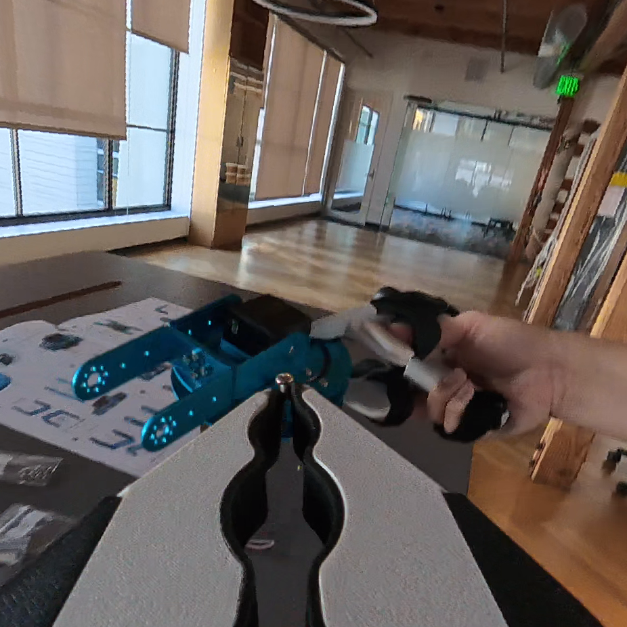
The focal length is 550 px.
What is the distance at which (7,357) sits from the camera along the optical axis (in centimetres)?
54.8

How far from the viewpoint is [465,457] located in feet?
1.769

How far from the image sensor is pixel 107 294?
83.5cm

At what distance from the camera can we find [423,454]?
0.527 metres
